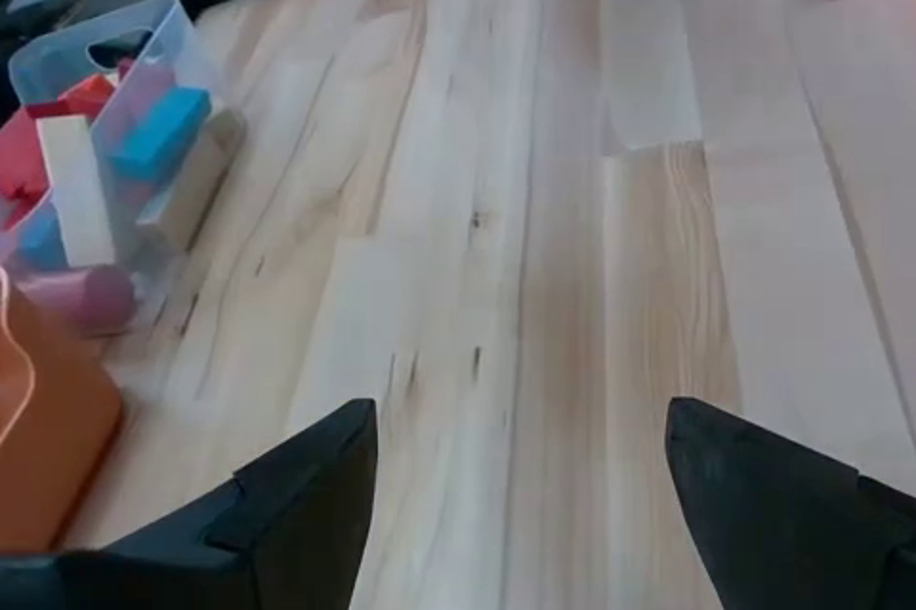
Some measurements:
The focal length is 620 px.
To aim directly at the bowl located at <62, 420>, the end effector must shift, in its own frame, down.
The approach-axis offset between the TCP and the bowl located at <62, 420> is 127 millimeters.
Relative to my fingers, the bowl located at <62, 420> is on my left.
